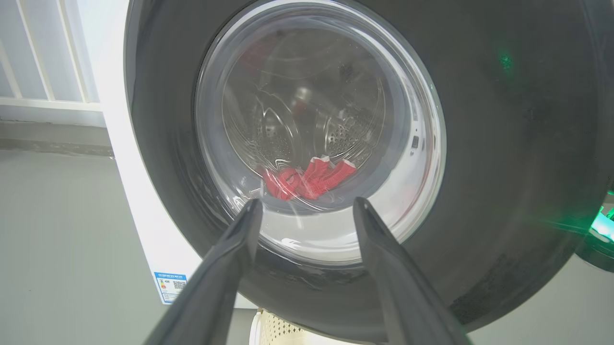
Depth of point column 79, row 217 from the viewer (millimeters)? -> 764 millimeters
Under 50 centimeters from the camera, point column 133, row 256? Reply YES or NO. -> NO
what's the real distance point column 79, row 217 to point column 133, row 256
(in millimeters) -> 307 millimeters
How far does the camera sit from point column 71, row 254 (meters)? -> 0.633 meters
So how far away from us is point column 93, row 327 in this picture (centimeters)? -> 48.4 centimeters
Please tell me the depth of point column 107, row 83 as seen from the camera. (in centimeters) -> 30.2 centimeters
